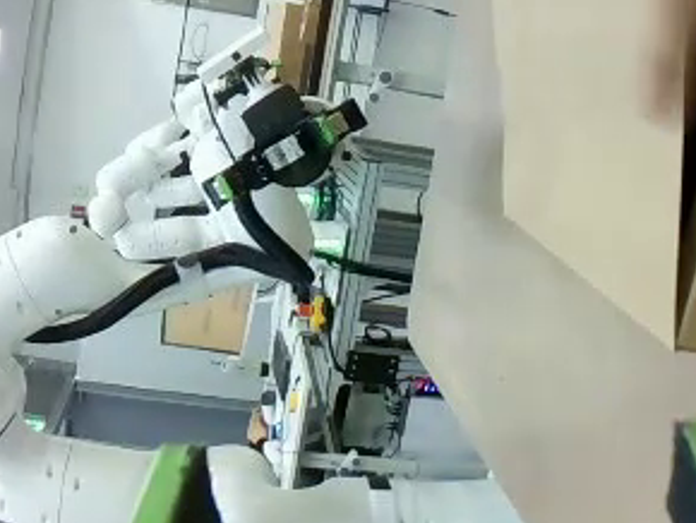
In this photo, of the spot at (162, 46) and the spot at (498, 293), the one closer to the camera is the spot at (498, 293).
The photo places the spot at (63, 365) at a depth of 607 cm.
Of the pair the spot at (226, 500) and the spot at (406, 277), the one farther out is the spot at (406, 277).
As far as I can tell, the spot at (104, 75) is 583 cm from the camera.
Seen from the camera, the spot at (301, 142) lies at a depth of 75 cm.
